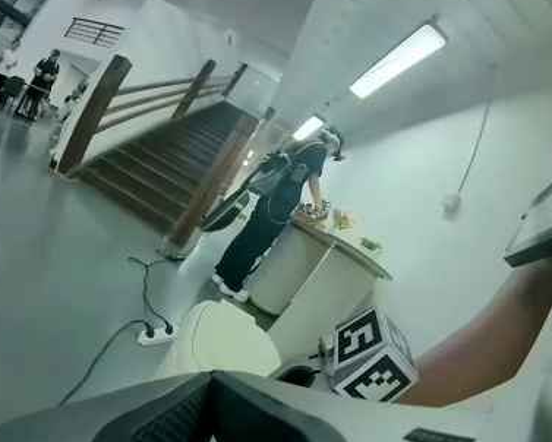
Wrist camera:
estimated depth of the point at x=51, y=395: 26.1 cm
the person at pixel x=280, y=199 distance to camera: 164.4 cm
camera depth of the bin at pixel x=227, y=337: 38.0 cm
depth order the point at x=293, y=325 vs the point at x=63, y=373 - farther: The point at x=293, y=325
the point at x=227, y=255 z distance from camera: 178.5 cm
